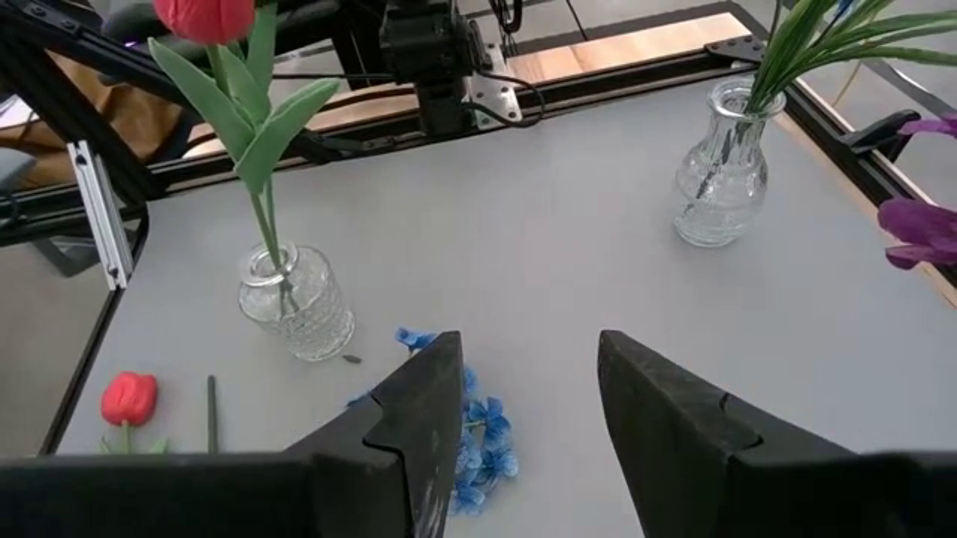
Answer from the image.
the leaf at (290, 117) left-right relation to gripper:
left
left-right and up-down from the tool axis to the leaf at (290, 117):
9.8cm left and 4.4cm up
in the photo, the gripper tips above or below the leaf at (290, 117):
below
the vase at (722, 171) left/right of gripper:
right
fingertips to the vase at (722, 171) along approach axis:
28.5cm
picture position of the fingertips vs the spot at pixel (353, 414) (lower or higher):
higher
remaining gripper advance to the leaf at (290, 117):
13.3cm
